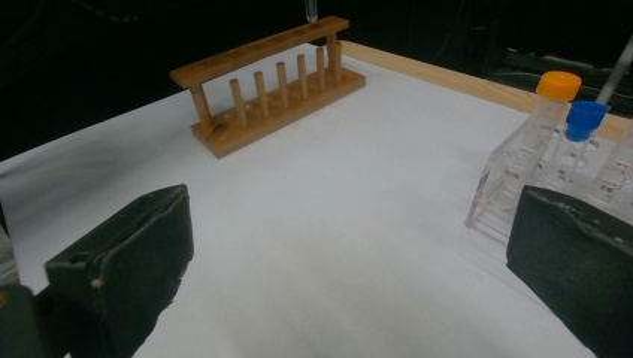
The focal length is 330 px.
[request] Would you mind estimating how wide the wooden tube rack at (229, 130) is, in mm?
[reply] 99 millimeters
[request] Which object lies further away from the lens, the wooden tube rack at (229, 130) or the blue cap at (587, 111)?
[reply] the wooden tube rack
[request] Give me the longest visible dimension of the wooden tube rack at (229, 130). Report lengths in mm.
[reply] 198 millimeters
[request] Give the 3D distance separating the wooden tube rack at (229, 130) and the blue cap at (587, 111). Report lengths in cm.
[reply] 32.4 centimeters
